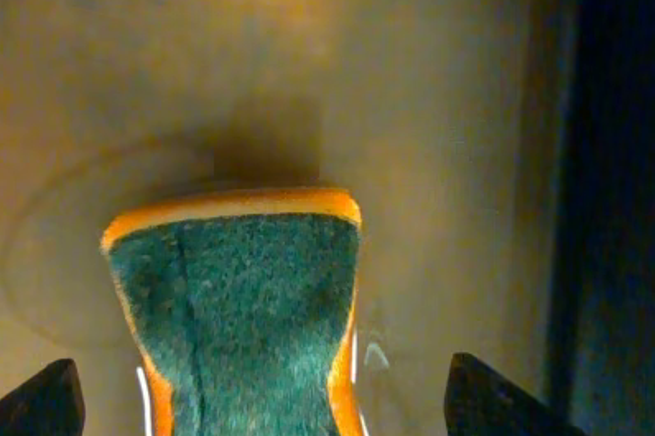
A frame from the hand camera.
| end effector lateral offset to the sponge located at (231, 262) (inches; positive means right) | -0.3 |
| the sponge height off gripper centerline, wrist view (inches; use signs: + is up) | 0.5 |
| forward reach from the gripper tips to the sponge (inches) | 0.9 |
